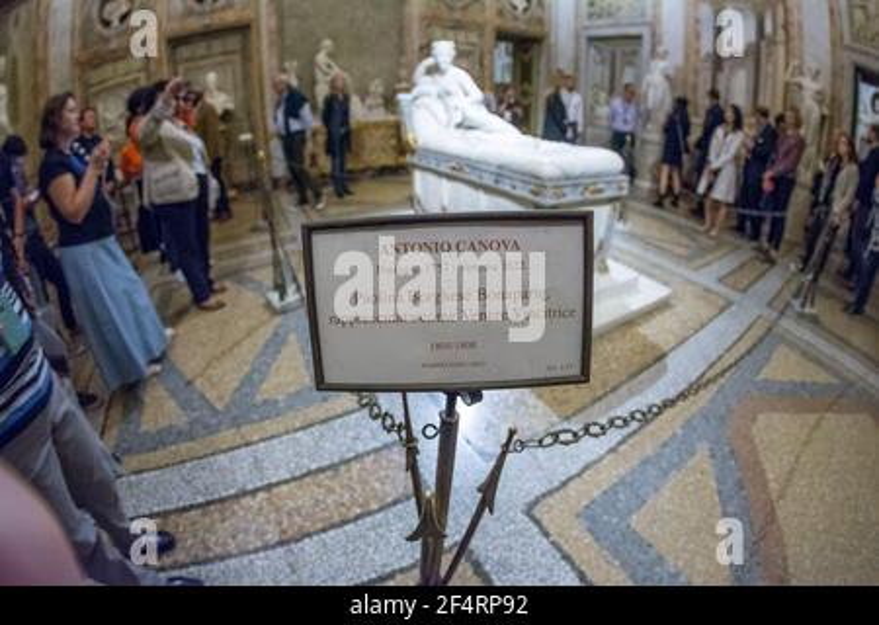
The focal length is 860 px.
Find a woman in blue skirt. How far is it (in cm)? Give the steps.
Location: (98, 254)
Edge pixels: (51, 98), (133, 383)
Size in the image = √((133 - 51)² + (383 - 98)²) = 297 px
True size ≈ 158.0 cm
Distance from the camera = focal length × true size / size in the image = 860 × 158.0 / 297 = 457.5 cm
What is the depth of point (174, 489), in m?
4.818
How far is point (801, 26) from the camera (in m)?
4.789
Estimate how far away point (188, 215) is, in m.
4.950
